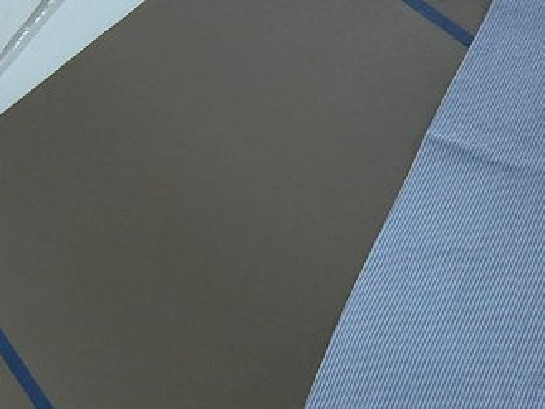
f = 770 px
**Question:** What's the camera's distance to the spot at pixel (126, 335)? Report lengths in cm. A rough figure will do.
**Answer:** 53 centimeters.

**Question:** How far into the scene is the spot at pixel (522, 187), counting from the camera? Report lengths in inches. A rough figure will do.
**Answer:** 21 inches.

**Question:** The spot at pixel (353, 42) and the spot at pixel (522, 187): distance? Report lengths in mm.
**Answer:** 175 millimeters.

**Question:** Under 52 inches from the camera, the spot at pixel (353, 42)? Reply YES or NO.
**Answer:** YES.

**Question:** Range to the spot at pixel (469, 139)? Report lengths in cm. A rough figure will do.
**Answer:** 54 centimeters.

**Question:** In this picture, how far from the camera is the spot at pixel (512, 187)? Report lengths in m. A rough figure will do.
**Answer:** 0.52 meters.

